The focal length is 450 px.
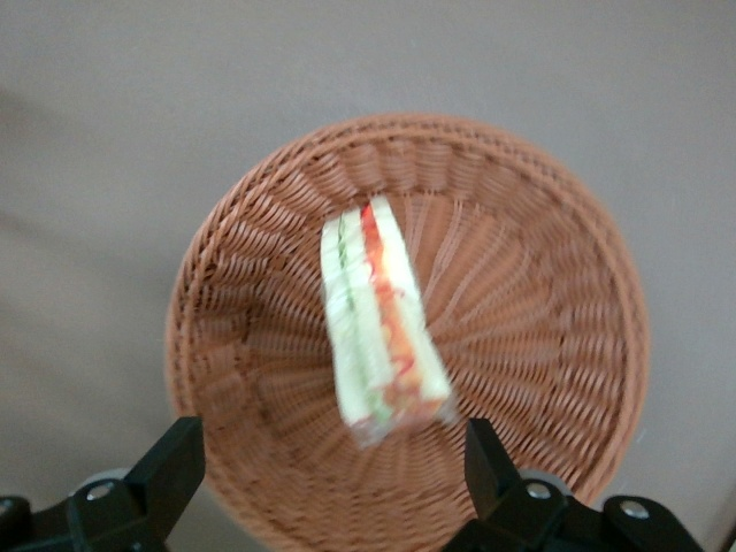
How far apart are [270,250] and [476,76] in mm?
184

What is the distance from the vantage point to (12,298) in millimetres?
322

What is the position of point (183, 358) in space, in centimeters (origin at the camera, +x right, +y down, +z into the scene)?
(-11.5, 4.6, 27.1)

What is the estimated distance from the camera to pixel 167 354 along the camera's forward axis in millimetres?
269

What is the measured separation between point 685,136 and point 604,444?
218 mm

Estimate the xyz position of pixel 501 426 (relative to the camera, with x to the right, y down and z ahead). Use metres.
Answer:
(0.093, 0.103, 0.317)

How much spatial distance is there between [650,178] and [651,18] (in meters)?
0.11

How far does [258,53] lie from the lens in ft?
1.00

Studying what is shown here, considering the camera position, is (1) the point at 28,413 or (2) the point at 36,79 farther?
(1) the point at 28,413

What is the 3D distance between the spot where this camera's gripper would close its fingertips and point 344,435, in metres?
0.16

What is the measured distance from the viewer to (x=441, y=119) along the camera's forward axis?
25.8 centimetres

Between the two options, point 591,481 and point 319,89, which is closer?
point 591,481

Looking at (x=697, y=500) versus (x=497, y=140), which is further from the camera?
(x=697, y=500)

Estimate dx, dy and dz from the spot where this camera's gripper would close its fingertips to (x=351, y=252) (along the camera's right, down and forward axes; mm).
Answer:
(1, -70, 97)

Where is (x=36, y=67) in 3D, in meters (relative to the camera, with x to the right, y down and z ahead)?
(-0.230, -0.148, 0.306)

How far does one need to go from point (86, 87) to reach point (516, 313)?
33.6 centimetres

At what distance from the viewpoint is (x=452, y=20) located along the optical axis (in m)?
0.30

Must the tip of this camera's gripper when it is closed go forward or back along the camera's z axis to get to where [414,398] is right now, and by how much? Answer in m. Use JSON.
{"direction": "forward", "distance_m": 0.032}

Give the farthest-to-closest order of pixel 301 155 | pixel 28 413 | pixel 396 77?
1. pixel 28 413
2. pixel 396 77
3. pixel 301 155

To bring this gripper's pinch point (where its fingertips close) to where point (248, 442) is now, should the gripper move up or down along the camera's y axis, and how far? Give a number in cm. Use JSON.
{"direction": "down", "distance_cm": 5.5}

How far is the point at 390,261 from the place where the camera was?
0.24 meters

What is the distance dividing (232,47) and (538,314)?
27.9 centimetres

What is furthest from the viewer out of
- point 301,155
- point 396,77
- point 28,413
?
point 28,413

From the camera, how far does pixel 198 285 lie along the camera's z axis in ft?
0.87

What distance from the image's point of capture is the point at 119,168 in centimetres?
31.2

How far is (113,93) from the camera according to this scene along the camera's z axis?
307 millimetres

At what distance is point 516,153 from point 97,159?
283 mm
